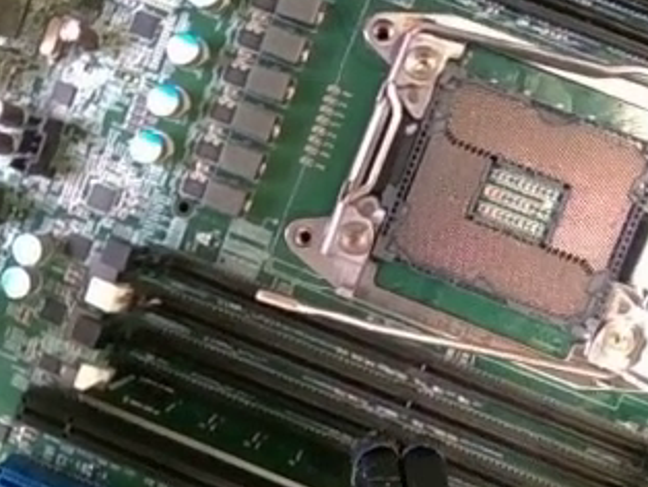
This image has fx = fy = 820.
[INFO] point [277, 38] camera depth: 20.1 cm
[INFO] point [616, 358] distance from viewpoint: 19.6 cm
[INFO] point [265, 85] z-depth: 20.3 cm
